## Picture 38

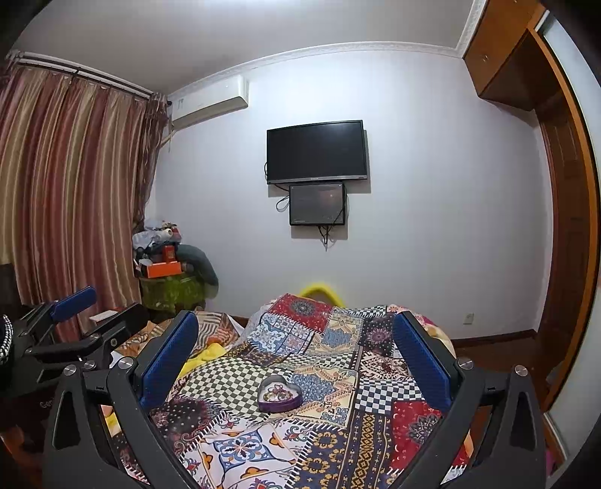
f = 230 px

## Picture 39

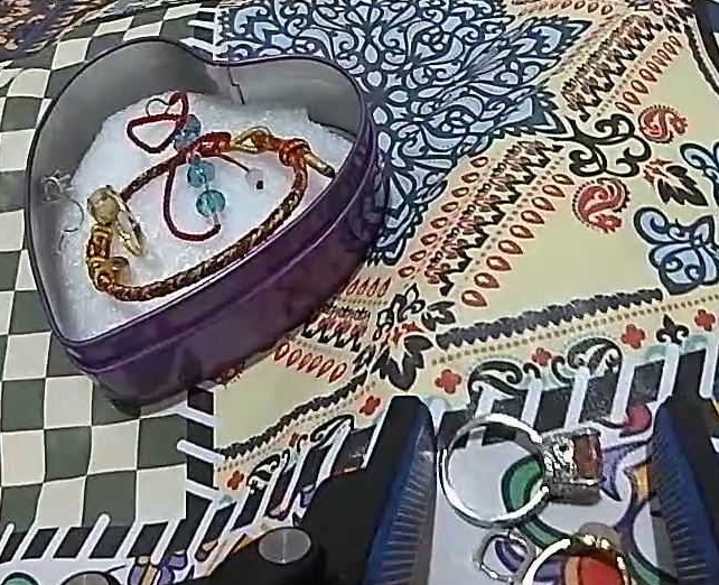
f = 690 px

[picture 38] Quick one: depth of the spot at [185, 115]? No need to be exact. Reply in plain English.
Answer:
1.8 meters from the camera.
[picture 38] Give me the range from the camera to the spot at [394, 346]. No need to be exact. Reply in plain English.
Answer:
The spot at [394, 346] sits about 0.7 meters away.
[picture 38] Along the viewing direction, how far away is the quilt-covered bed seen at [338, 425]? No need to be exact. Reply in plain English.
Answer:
Roughly 0.3 meters.
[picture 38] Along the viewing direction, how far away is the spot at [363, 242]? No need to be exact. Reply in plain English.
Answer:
1.6 meters.
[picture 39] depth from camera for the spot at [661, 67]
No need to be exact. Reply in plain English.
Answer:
The camera is 0.2 meters from the spot at [661, 67].
